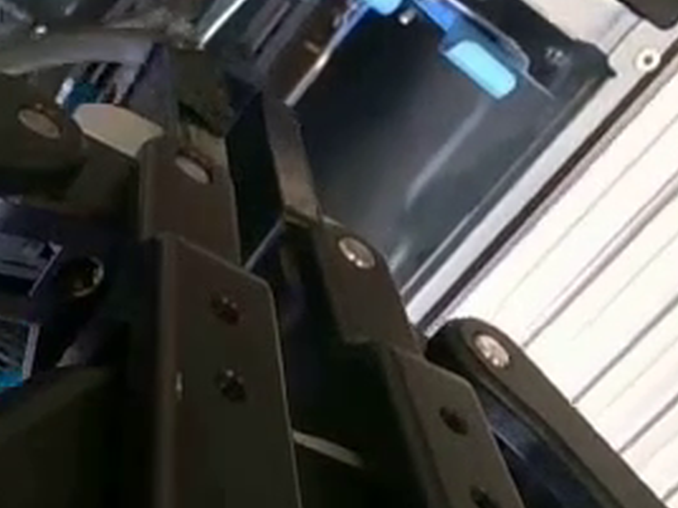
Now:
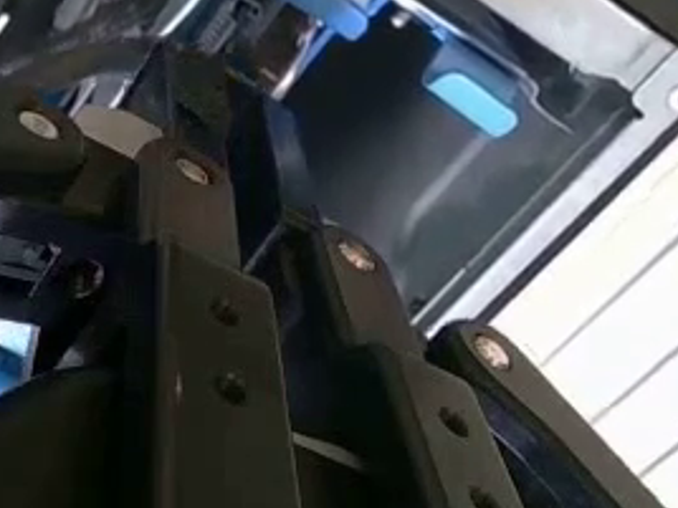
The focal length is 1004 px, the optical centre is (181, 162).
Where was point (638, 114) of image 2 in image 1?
[612, 74]
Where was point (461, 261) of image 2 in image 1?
[466, 211]
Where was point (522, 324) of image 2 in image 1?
hidden
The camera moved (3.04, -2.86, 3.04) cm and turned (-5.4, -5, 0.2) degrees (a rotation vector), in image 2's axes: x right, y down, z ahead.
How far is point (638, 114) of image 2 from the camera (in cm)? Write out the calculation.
Same point in image 1: (612, 74)
Lens distortion: small
Corrected for the turn = (612, 74) rotated by (5.4, 5, -0.2) degrees = (726, -30)
Disparity in y = -30 - 114 = -144 px
Pixels from centre = -30 - 162 = -192 px
Depth = (focal length · move down - pixels from centre · move ahead) / disparity = (1004 · (-2.86) - (-192) · 3.04) / (-144) = (-2871.44 - (-583.68)) / (-144) = -2287.76 / (-144) = 15.9 cm
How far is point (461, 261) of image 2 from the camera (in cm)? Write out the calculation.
Same point in image 1: (466, 211)
Lens distortion: small
Corrected for the turn = (466, 211) rotated by (5.4, 5, -0.2) degrees = (563, 115)
Disparity in y = 115 - 261 = -146 px
Pixels from centre = 115 - 162 = -47 px
Depth = (focal length · move down - pixels from centre · move ahead) / disparity = (1004 · (-2.86) - (-47) · 3.04) / (-146) = (-2871.44 - (-142.88)) / (-146) = -2728.56 / (-146) = 18.7 cm
